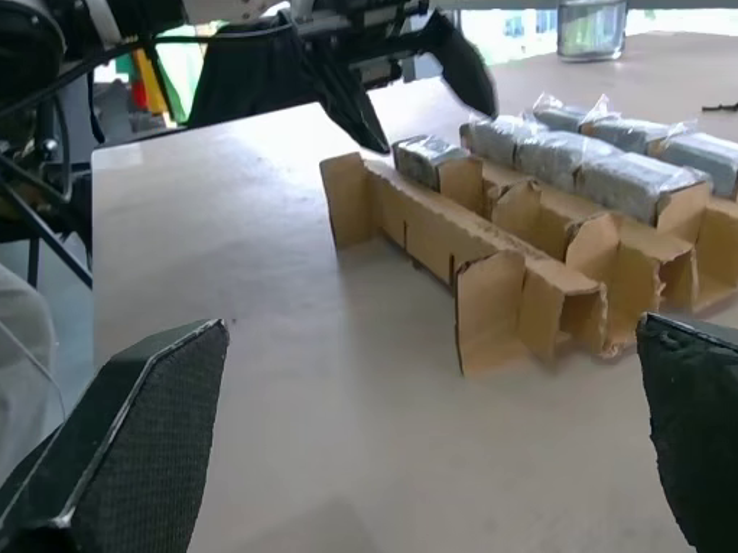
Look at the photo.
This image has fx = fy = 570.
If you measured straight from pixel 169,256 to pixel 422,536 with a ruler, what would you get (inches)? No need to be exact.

I get 10 inches.

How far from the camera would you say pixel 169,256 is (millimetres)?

Close to 342 millimetres.

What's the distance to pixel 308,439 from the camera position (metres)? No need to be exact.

The camera is 0.19 metres from pixel 308,439.

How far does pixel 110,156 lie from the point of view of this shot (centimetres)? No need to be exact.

About 58 centimetres from the camera.

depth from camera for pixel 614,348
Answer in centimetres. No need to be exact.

About 21 centimetres.

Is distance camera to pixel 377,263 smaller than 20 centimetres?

No.

